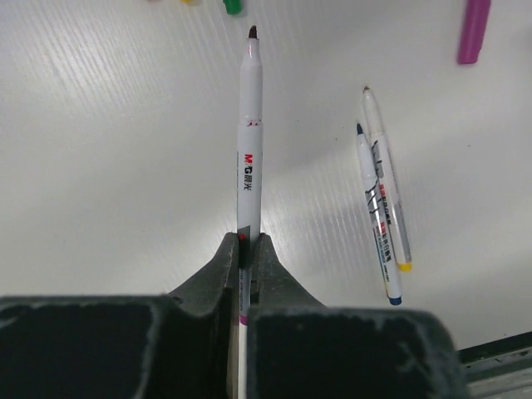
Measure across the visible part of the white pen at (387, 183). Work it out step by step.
Actual size ≈ 12.9 cm
Edges: (367, 86), (405, 270)
Size in the image = √((405 − 367)² + (270 − 86)²) = 188 px
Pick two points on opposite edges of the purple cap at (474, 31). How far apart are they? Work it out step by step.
Actual size ≈ 1.3 cm
Edges: (462, 29), (484, 33)
Size in the image = √((484 − 462)² + (33 − 29)²) = 22 px
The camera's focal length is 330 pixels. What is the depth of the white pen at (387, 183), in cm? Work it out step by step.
Depth = focal length × actual size ÷ size in the image = 330 × 12.9 ÷ 188 = 22.6 cm
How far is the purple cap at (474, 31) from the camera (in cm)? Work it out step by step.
Depth = focal length × actual size ÷ size in the image = 330 × 1.3 ÷ 22 = 19.5 cm
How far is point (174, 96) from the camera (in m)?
0.203
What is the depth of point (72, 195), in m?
0.219
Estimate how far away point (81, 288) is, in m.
0.238
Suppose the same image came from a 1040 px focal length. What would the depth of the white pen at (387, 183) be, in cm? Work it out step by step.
Depth = focal length × actual size ÷ size in the image = 1040 × 12.9 ÷ 188 = 71.4 cm
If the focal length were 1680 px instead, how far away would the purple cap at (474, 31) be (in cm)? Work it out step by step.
Depth = focal length × actual size ÷ size in the image = 1680 × 1.3 ÷ 22 = 99.3 cm
